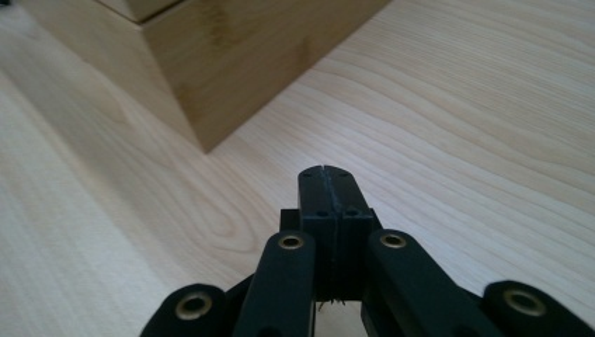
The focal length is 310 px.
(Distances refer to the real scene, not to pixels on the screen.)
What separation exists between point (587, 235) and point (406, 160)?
80 millimetres

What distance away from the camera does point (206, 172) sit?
0.16 m

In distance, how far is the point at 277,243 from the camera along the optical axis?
0.07 metres

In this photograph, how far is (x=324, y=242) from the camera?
76 mm

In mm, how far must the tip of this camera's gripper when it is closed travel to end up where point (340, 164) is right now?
48

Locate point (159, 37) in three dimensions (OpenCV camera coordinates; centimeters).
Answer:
(-5.1, -4.8, 11.2)

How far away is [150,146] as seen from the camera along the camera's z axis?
172 millimetres

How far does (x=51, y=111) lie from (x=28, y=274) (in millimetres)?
109

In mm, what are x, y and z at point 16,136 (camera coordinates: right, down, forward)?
(-171, -19, 184)

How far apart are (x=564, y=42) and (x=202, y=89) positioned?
0.754 feet

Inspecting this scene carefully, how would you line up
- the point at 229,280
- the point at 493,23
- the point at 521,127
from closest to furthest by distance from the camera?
the point at 229,280 → the point at 521,127 → the point at 493,23

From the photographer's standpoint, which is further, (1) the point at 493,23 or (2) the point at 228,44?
(1) the point at 493,23

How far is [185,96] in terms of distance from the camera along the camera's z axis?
0.14m

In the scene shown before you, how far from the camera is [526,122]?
0.538 feet

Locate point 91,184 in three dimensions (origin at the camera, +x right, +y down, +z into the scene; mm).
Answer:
(-109, 9, 161)

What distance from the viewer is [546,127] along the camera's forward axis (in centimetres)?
16.2

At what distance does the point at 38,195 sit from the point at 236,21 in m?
0.14

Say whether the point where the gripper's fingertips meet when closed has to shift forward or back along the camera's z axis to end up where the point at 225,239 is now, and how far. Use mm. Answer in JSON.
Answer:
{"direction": "forward", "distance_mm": 26}

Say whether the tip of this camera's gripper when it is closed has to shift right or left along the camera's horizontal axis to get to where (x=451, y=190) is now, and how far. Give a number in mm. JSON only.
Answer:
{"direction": "right", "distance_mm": 65}

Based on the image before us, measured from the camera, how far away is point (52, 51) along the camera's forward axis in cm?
23.2

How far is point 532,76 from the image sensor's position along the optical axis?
0.18 meters

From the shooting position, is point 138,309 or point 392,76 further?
point 392,76

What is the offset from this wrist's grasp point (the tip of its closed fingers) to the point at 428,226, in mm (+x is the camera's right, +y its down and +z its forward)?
(50, 20, 24)

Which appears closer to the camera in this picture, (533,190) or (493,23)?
(533,190)

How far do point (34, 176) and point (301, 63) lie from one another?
0.538 feet

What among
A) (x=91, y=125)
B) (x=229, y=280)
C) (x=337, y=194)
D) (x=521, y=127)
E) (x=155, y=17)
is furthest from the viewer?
(x=91, y=125)

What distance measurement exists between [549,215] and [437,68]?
0.10 meters
